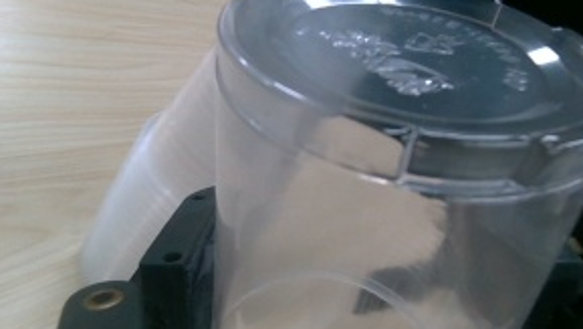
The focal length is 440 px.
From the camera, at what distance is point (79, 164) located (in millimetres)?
275

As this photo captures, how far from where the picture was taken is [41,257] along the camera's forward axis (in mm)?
222

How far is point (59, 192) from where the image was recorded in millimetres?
253

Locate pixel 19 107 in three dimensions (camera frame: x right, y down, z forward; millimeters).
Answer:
(-170, -35, 278)

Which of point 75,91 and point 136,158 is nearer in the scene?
point 136,158

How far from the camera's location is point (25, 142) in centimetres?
26.3

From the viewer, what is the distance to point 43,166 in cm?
25.9

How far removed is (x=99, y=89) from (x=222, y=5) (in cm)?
29.5

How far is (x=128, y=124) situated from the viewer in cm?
32.5

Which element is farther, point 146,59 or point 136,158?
point 146,59

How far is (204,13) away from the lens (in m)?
0.531

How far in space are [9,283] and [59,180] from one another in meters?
0.072

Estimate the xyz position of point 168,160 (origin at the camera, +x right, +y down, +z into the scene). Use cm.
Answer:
(-4.9, -0.1, 17.5)

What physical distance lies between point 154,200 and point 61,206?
0.102 metres

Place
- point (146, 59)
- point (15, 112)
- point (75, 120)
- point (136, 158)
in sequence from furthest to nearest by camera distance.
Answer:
point (146, 59) → point (75, 120) → point (15, 112) → point (136, 158)

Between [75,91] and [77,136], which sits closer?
[77,136]

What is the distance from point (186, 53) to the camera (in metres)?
0.443

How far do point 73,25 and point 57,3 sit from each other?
27mm

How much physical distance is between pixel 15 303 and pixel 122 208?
70mm

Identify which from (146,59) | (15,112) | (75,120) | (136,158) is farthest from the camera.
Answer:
(146,59)

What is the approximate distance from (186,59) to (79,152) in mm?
184

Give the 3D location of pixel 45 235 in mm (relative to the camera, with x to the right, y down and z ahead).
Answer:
(-130, 37, 231)

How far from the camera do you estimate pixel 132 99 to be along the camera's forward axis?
0.346 metres
